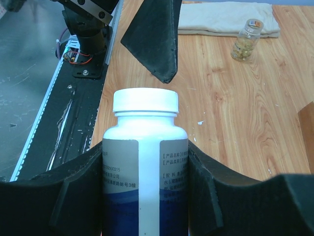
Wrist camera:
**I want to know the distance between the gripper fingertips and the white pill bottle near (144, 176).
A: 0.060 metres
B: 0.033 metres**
A

